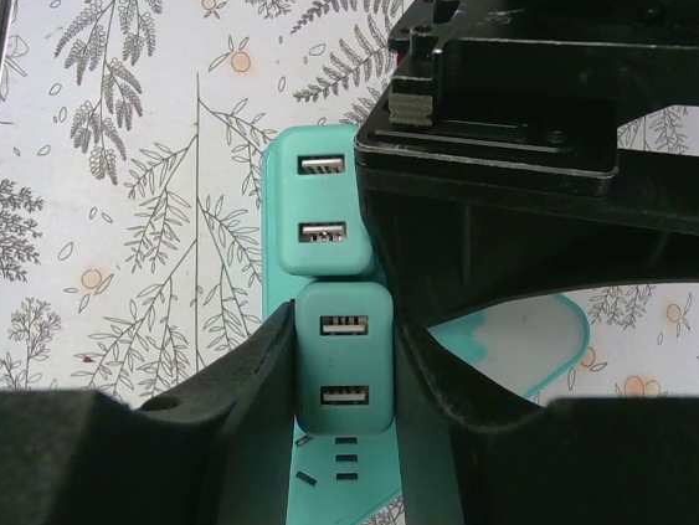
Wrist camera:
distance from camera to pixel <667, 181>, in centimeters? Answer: About 9.2 cm.
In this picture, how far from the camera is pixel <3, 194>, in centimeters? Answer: 18.6 cm, roughly.
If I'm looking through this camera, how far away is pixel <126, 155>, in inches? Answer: The depth is 7.6 in.
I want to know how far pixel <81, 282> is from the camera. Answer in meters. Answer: Somewhere near 0.190 m.
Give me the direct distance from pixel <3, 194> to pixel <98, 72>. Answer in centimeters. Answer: Around 6.0 cm.
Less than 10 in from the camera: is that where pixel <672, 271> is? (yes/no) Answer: yes
